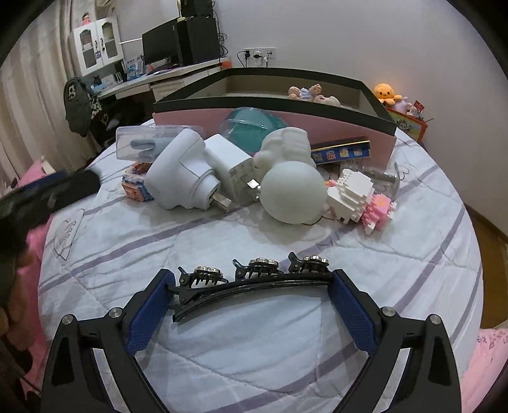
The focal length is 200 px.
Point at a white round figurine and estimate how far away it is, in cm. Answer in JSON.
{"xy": [293, 190], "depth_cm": 11.9}
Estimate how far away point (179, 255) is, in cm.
12.6
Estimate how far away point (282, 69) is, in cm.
29.9
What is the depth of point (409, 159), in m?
0.18
